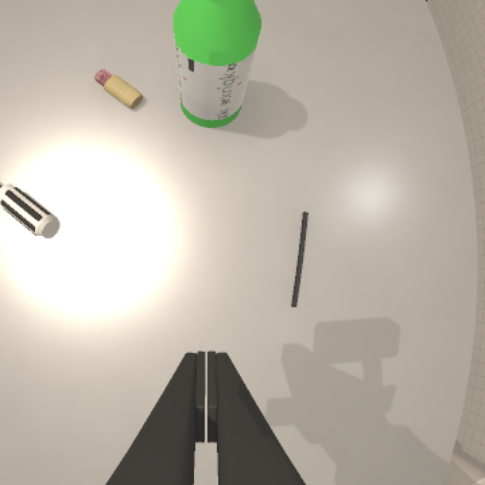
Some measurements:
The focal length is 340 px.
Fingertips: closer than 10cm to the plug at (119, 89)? no
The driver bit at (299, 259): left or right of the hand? right
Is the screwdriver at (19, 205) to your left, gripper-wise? yes
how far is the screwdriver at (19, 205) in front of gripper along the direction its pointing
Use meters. 0.152
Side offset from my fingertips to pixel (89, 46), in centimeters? left 11.2
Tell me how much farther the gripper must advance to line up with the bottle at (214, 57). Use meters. 0.104
